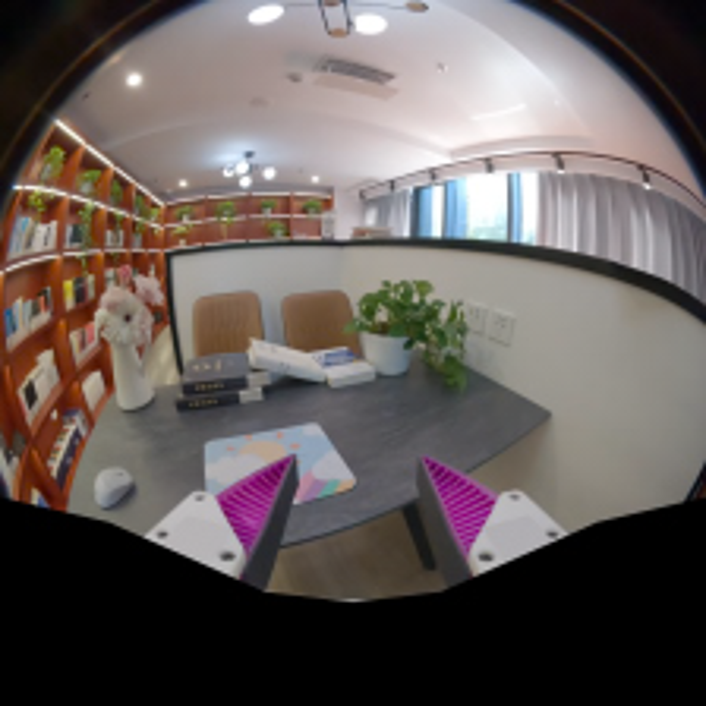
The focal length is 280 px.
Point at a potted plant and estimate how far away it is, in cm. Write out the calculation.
Position in the image: (405, 326)
Edges: (353, 318), (465, 338)
Size in pixels = sqrt((465 - 353)^2 + (338 - 318)^2) = 114 px
Real size ≈ 32.2 cm
Depth = focal length * real size / size in pixels = 280 * 32.2 / 114 = 79.1 cm
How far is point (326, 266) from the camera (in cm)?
174.4
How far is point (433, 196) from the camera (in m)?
3.277
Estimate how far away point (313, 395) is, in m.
0.711
